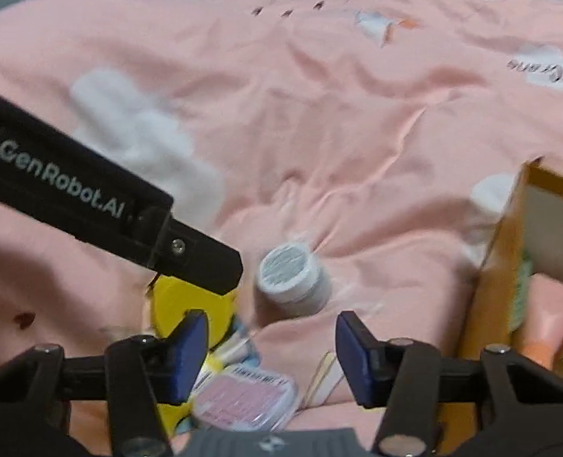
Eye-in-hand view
The camera is separated from point 462,371 by 8.7 cm.
The camera is separated from point 335,192 by 35.3 cm.
The camera is separated from point 142,397 by 7.2 cm.
The camera is separated from point 270,417 by 22.4 cm.
The camera is separated from point 124,136 by 29.7 cm.
The camera is separated from point 155,222 by 11.1 cm.
Point 266,65 has a depth from the camera of 38.0 cm.
A string stretched from point 142,397 to point 124,136 would measure 26.0 cm.
